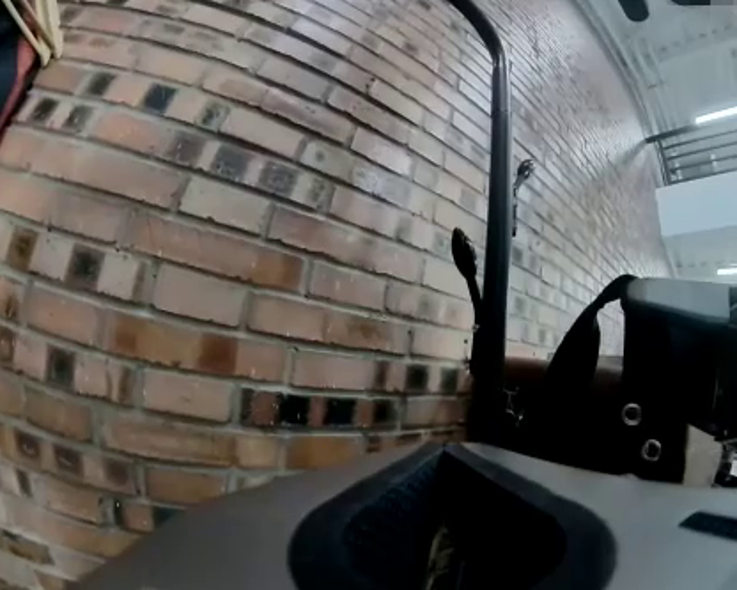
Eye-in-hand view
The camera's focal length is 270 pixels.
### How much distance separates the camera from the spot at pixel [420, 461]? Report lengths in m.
0.090 m

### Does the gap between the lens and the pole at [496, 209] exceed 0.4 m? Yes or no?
no

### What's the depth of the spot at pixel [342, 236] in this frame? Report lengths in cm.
40.8 cm

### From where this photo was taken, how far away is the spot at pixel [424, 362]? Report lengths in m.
0.448 m

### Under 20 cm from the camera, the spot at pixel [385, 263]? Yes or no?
no

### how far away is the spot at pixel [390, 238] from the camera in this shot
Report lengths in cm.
44.1 cm

